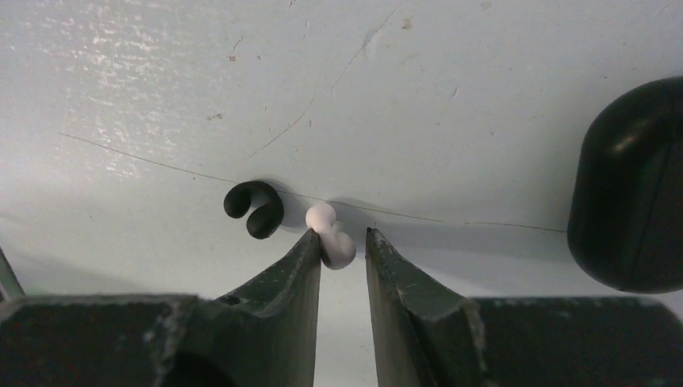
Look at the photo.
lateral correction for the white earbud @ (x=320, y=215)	Left: 9 mm.
